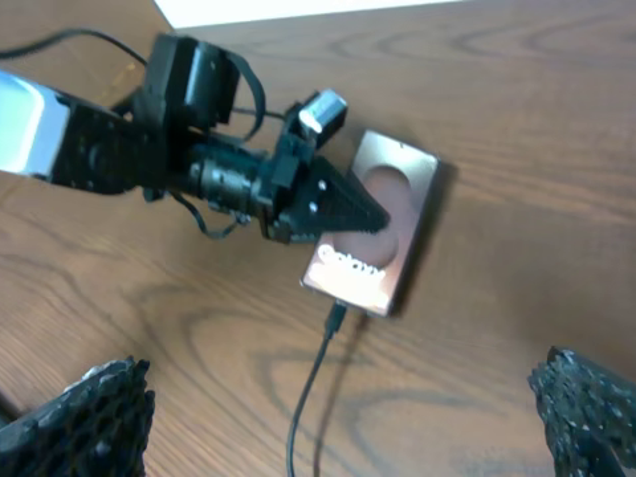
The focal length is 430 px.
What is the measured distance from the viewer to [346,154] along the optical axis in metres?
0.51

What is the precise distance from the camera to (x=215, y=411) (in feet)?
1.25

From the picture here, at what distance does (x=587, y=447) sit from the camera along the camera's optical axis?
6.6cm

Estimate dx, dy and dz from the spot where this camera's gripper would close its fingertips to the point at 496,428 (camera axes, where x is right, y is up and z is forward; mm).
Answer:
(119, -95, 193)

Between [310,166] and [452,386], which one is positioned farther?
[310,166]

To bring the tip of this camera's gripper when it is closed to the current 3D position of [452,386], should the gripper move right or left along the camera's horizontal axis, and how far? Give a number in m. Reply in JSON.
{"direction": "right", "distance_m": 0.097}

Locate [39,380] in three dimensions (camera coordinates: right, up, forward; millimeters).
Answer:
(-314, -161, 491)

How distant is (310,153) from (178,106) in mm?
106

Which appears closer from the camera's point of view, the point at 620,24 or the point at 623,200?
the point at 623,200

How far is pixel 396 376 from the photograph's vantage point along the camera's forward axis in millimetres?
335

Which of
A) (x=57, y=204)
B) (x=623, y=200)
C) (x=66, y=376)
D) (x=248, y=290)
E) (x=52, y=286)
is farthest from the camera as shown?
(x=57, y=204)

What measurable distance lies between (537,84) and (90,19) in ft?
2.79

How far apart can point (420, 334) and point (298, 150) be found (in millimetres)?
177

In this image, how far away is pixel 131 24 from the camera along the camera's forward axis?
0.93 metres

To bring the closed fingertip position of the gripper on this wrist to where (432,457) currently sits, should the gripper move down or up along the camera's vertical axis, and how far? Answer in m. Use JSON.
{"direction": "down", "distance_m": 0.117}

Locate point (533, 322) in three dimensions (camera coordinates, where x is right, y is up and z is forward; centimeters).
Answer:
(16.3, -6.3, 31.8)

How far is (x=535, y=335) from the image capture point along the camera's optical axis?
1.023ft

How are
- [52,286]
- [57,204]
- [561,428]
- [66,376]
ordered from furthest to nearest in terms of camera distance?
[57,204] → [52,286] → [66,376] → [561,428]

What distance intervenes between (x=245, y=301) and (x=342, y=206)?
156 millimetres

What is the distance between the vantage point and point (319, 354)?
369mm

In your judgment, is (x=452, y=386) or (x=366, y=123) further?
(x=366, y=123)

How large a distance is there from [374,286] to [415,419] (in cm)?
10.6

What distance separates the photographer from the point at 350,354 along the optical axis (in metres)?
0.36

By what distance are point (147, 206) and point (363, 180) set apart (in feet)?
1.16

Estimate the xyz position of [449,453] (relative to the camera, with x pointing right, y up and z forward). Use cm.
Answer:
(9.1, -14.8, 29.1)

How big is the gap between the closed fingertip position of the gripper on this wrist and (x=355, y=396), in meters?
0.26

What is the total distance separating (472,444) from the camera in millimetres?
288
